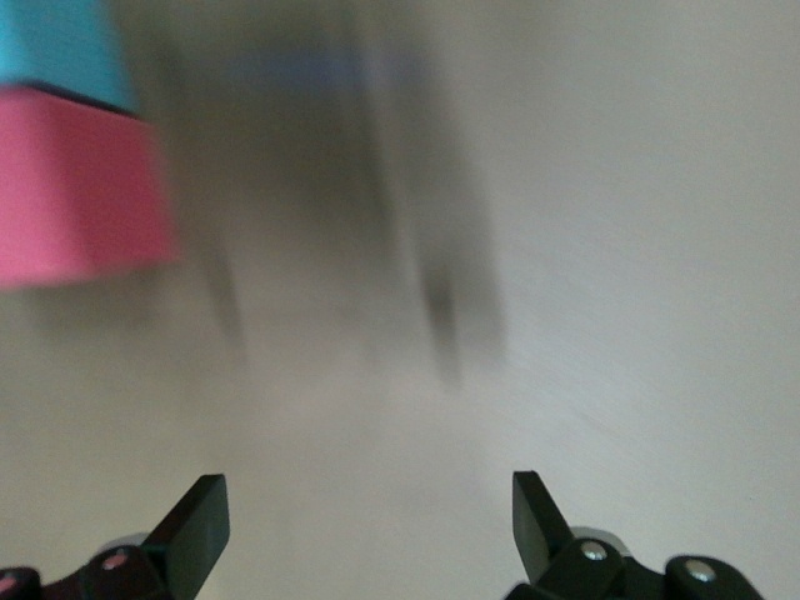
Camera distance of the pink block at (84, 213) (inches)? About 6.4 inches from the camera.
How far off is the teal-blue block at (56, 43) from the fingertips in each gripper direction (inches)? The fingertips need to go 4.3 inches to the left, 5.8 inches up and 0.8 inches forward.
Does the pink block at (84, 213) appear on the left or right relative to the tool tip? Left, judging by the image.
Am I supposed to move up or down in my camera frame to point at the pink block at (84, 213)? That's a move up.
